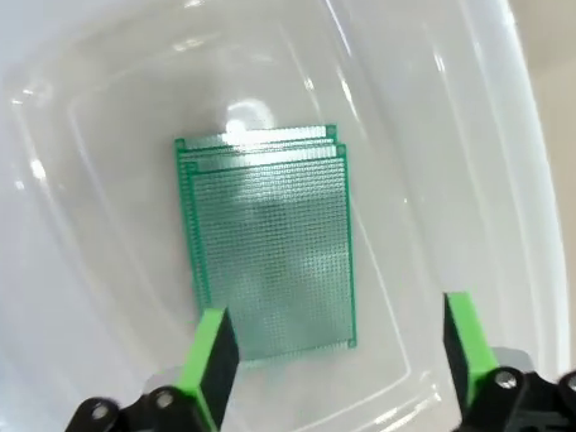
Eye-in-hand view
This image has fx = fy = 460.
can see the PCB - Yes
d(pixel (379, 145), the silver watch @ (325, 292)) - Not in the image
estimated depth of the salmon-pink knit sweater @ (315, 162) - No salmon-pink knit sweater visible
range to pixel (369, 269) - 25.8 cm
